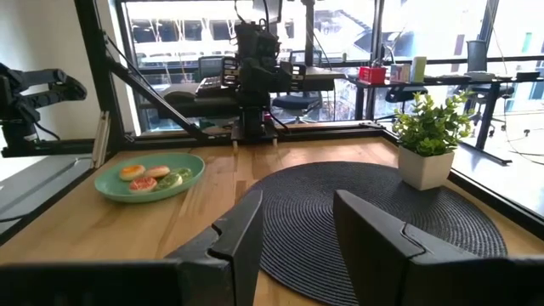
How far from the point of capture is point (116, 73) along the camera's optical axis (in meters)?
0.645

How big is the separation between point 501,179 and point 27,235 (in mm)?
2940

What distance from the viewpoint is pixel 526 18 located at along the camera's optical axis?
3.248 meters

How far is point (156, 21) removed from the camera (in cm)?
300.6

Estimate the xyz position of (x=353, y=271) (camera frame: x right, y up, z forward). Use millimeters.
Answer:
(24, -37, 87)

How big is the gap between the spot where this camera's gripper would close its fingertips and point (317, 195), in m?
0.382

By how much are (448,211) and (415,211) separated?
4.9cm

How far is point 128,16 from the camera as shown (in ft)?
9.732

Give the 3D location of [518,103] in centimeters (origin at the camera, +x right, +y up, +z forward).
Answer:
(299.9, 63.4, 339.6)

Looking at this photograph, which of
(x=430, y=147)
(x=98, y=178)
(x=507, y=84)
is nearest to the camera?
(x=430, y=147)

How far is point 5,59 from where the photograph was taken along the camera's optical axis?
208.0 centimetres

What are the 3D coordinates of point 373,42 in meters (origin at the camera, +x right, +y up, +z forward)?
(1.165, 1.339, 3.311)

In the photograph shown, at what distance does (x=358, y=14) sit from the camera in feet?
10.510

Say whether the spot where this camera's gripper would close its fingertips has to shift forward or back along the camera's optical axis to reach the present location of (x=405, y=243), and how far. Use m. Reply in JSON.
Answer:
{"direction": "back", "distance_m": 0.045}

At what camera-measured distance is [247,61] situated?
1.744 ft

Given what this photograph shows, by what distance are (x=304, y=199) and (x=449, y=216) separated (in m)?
0.219

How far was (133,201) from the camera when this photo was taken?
1.482 ft

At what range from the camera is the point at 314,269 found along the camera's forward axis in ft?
1.043

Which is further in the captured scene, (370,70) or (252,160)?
(370,70)

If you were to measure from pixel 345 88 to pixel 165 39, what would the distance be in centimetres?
211.6

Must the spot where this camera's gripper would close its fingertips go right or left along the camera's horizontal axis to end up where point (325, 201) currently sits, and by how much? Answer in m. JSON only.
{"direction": "right", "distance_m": 0.072}

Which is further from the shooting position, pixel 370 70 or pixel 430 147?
pixel 370 70

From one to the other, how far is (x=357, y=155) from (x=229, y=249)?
63.2 centimetres

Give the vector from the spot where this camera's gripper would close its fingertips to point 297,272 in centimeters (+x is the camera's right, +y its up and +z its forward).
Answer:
(1.3, -11.6, 20.5)

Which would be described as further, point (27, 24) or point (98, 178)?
point (27, 24)

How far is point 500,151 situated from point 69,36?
4132mm

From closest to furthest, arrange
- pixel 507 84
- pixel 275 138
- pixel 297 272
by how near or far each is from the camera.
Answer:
pixel 297 272
pixel 275 138
pixel 507 84
